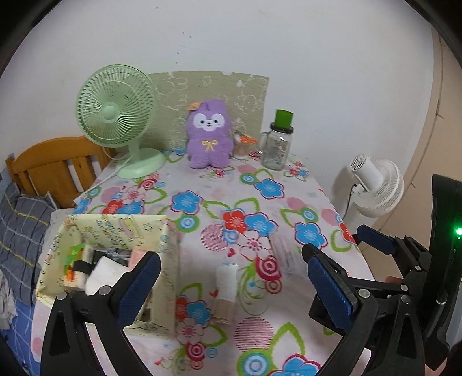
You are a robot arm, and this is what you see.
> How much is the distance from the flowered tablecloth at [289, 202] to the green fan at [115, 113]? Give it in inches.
18.4 inches.
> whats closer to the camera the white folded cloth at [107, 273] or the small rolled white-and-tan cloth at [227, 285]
The white folded cloth.
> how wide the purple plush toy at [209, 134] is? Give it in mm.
135 millimetres.
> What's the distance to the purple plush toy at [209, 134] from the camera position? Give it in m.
0.477 metres.
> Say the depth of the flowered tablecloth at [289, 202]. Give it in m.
0.433 metres.
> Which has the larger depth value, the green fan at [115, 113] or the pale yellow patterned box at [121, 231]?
The green fan.
